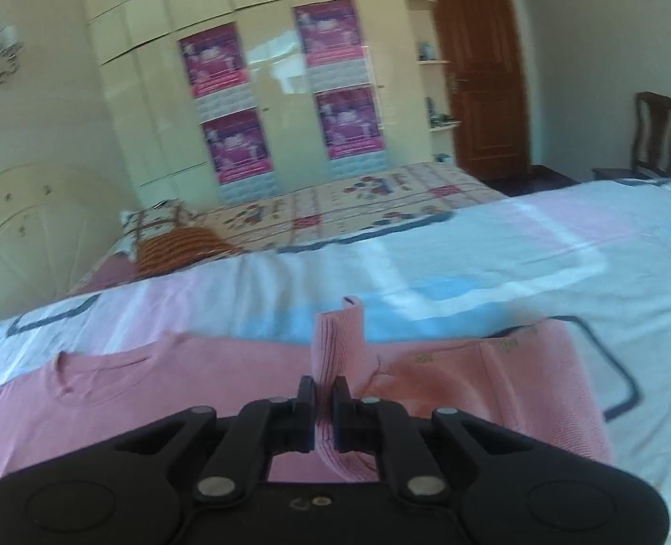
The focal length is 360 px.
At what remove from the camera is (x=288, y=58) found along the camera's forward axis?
6.440ft

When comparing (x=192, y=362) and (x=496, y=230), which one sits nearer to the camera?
(x=192, y=362)

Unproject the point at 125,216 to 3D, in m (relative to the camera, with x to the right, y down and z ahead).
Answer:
(-1.111, -0.322, 1.651)

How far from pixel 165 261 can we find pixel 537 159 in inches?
128.29

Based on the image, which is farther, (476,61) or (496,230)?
(476,61)

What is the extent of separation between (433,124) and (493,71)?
92.3 cm

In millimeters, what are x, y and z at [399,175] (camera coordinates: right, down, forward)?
(326, -500, 1761)

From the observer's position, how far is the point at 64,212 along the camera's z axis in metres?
1.347

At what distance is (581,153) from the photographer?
2.286 m

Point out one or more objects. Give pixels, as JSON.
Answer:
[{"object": "chair", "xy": [652, 134]}]

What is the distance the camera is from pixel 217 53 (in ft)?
6.144

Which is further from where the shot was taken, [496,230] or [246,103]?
[246,103]

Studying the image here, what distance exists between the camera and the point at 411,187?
1541mm

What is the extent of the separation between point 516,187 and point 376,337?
9.472 feet

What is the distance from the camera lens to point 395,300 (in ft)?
1.072

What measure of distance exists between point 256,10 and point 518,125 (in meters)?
2.388

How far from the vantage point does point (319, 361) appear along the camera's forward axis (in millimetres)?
154

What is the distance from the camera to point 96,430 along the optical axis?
23.6cm
